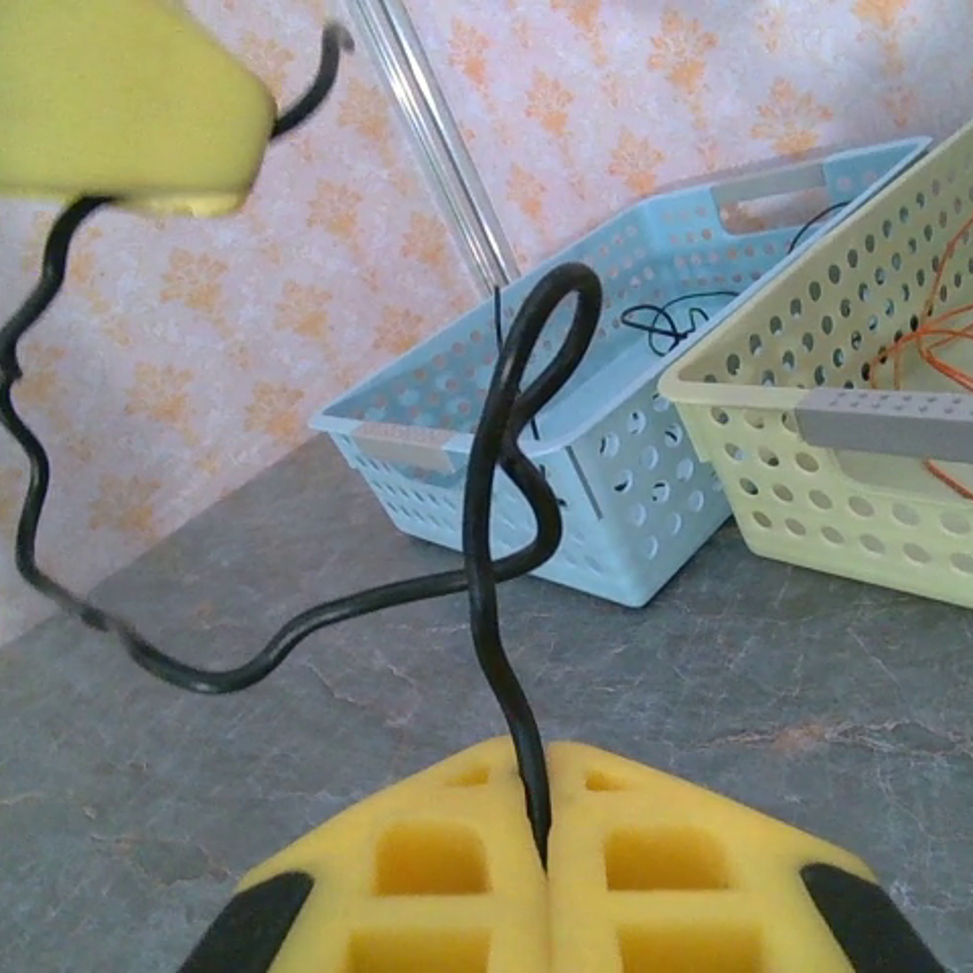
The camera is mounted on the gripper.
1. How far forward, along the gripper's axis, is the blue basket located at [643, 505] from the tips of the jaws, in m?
Around 0.191 m to go.
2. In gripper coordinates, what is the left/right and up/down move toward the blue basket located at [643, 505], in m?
To center the blue basket located at [643, 505] on the tool axis, the gripper moves 0.034 m to the right and 0.064 m down.
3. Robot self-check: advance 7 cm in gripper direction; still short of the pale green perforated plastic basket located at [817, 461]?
yes
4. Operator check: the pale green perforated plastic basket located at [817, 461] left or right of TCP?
It's right for the pale green perforated plastic basket located at [817, 461].
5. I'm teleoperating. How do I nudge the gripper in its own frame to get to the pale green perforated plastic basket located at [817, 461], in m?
In the tool frame, the offset from the fingertips to the pale green perforated plastic basket located at [817, 461] is 0.082 m to the right, 0.028 m down and 0.152 m forward.
